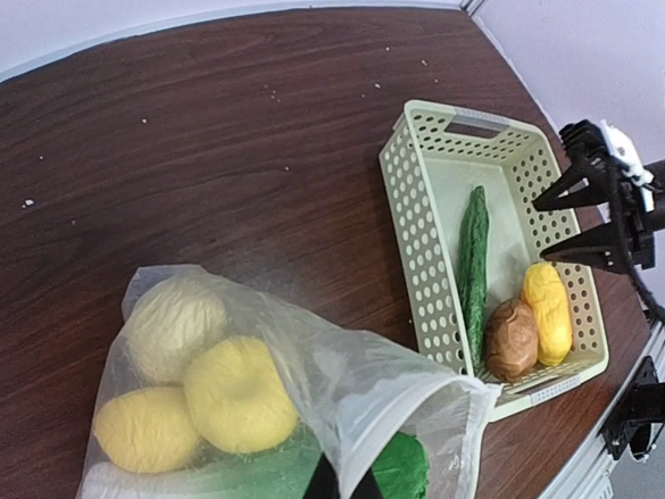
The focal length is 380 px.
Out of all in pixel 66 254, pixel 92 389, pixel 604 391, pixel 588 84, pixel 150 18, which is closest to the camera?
pixel 92 389

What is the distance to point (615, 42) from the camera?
0.452 m

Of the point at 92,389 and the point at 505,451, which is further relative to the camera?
the point at 505,451

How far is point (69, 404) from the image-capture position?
0.239 meters

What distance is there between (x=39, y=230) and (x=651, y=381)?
857 millimetres

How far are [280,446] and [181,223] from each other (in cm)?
20.8

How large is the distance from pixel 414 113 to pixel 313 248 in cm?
16.3

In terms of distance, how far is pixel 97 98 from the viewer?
0.326 m

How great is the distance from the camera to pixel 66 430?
0.757 ft

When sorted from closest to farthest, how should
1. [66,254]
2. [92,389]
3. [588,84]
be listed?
[92,389], [66,254], [588,84]

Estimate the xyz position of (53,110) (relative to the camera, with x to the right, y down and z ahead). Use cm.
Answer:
(-28.7, -14.6, 30.6)

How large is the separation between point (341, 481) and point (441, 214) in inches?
14.82

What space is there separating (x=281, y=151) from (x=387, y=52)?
0.243m

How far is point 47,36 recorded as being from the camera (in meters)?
0.314

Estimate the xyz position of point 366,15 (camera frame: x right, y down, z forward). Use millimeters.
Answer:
(50, -353, 501)

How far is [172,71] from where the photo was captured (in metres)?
0.364

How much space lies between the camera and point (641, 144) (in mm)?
478

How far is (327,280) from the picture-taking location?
34.6 cm

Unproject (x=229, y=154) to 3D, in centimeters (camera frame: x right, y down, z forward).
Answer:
(-10.0, -9.3, 35.4)

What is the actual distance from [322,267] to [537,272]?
23.8 centimetres

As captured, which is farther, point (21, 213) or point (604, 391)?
point (604, 391)

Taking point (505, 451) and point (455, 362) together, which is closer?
point (455, 362)

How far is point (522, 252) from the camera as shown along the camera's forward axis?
0.441m
